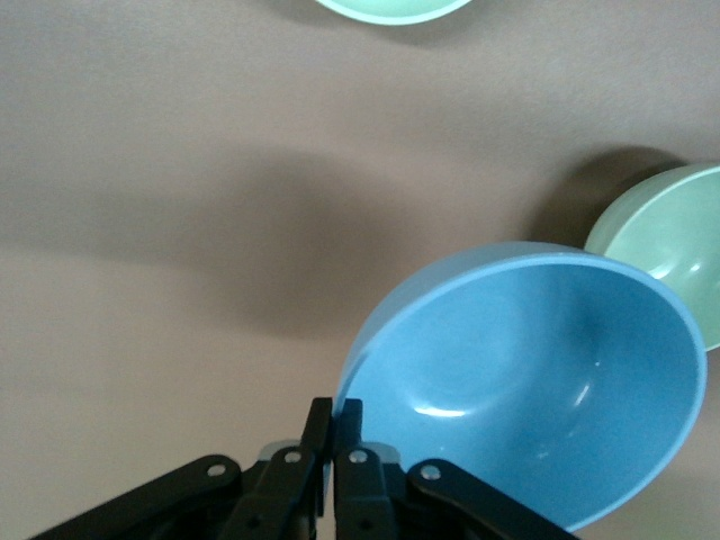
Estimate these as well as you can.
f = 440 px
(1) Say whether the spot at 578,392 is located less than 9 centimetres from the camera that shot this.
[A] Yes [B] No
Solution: [B]
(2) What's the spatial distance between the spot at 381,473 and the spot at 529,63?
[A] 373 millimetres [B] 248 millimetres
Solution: [B]
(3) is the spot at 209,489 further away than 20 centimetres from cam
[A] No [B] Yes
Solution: [A]
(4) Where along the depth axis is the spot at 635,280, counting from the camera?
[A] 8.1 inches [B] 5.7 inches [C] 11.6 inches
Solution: [B]
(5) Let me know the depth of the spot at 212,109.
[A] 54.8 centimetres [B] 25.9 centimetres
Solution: [B]
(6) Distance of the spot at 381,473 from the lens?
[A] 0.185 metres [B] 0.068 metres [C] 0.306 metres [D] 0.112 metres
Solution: [D]
